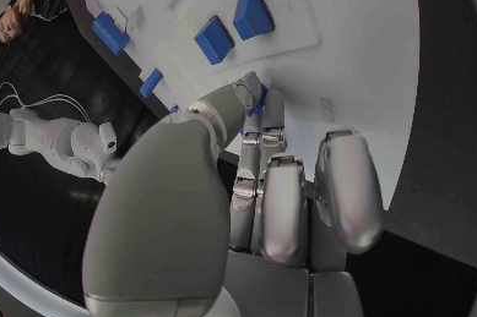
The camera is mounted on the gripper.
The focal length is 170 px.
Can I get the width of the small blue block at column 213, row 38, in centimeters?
Something like 2.0 centimeters.
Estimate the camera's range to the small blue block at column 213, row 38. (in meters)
Roughly 0.097 meters from the viewpoint.
